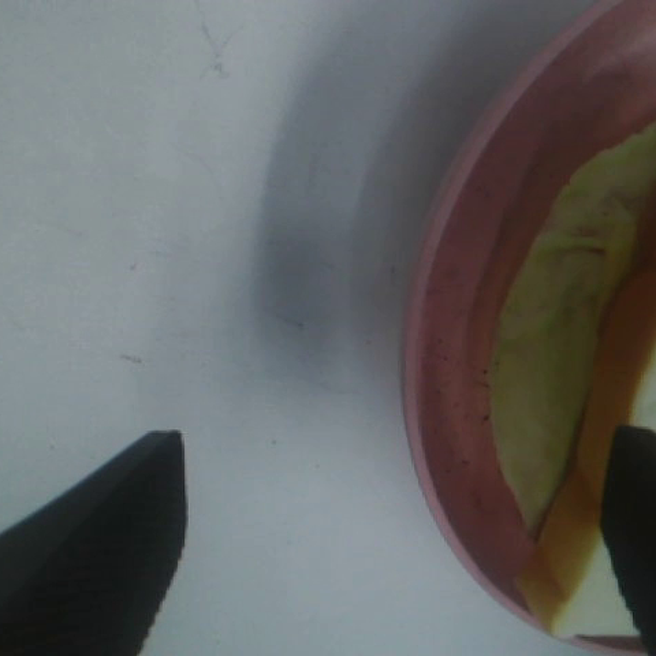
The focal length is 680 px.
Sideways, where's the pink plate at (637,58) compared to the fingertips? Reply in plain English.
Just about 2.5 in right.
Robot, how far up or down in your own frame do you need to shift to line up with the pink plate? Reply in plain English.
A correction of 2.7 in up.
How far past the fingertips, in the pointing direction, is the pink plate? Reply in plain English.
3.3 in along the approach axis.
